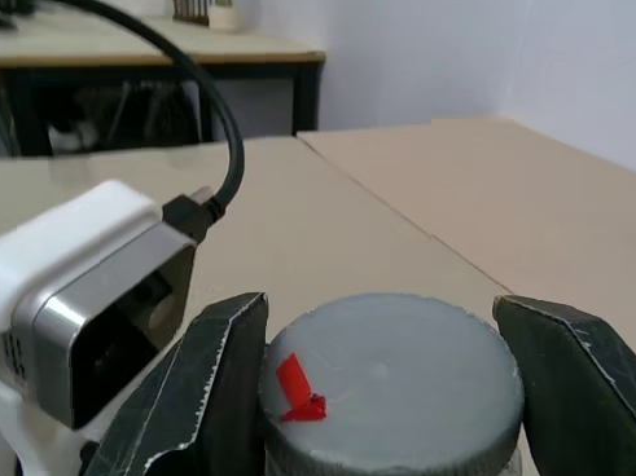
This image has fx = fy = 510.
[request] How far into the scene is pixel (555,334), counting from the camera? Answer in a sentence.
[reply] Looking through the camera, pixel (555,334) is about 7.6 cm away.
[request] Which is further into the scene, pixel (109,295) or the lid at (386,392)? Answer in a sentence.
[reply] Comparing pixel (109,295) with the lid at (386,392), the object at greater depth is pixel (109,295).
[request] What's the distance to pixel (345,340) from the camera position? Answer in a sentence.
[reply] Pixel (345,340) is at a depth of 8.9 cm.
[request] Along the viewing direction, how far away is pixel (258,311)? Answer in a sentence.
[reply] In camera coordinates, pixel (258,311) has a depth of 9.0 cm.
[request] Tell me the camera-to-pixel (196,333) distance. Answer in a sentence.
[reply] From where the picture was taken, pixel (196,333) is about 7.8 cm away.
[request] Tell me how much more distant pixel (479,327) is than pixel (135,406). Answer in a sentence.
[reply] Relative to the camera, pixel (479,327) is deeper than pixel (135,406) by 2.7 cm.
